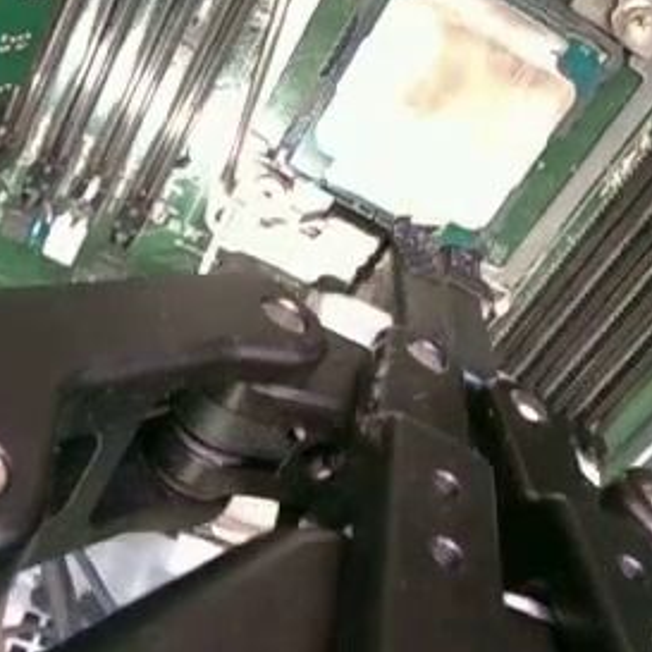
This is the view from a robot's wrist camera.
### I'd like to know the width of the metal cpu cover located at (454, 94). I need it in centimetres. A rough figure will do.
4 cm

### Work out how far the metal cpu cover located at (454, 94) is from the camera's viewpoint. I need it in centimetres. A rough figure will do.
19 cm

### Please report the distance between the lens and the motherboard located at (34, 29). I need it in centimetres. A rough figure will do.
18 cm

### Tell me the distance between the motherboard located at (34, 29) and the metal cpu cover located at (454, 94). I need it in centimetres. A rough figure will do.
8 cm

